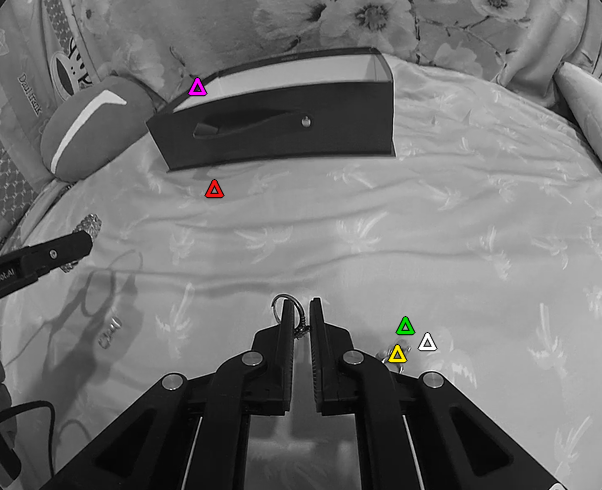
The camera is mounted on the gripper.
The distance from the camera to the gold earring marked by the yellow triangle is 130 millimetres.
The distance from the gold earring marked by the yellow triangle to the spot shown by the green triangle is 18 millimetres.
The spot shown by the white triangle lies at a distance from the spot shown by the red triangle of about 259 millimetres.
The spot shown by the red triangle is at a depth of 281 millimetres.
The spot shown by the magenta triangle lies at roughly 384 millimetres from the camera.
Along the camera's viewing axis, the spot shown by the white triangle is 131 millimetres out.
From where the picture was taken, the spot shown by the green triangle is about 140 millimetres away.
